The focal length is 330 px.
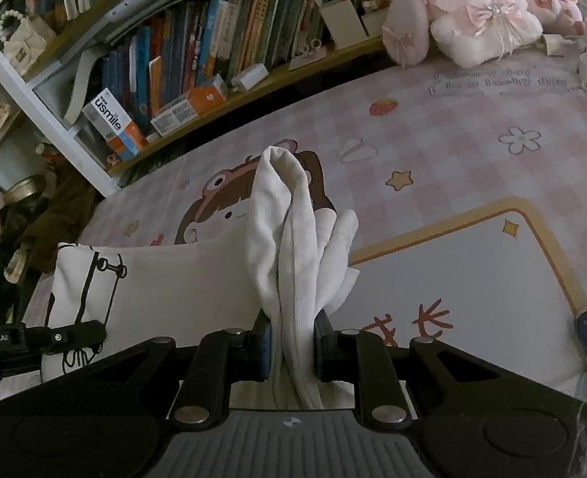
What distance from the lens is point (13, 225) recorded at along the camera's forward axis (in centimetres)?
59.0

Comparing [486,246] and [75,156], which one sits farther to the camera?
[75,156]

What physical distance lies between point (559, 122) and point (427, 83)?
178mm

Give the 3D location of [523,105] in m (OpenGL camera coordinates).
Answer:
(0.239, 0.137, -0.268)

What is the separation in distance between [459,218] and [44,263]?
0.698 metres

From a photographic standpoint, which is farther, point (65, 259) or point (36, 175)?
point (36, 175)

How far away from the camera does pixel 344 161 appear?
33.9 cm

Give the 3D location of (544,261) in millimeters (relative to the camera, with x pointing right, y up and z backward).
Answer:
(167, -15, -178)

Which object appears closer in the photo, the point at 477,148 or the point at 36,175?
the point at 477,148

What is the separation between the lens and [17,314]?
1.757 feet

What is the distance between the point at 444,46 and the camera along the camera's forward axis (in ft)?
1.129

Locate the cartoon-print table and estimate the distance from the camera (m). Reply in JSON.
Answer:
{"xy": [457, 126], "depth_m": 0.294}

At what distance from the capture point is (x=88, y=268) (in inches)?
8.73

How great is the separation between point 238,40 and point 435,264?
49.3 centimetres

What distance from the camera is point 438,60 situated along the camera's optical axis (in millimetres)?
388

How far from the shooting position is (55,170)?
58.9 centimetres

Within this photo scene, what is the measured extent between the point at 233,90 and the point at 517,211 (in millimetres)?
459

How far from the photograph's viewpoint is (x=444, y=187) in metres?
0.257
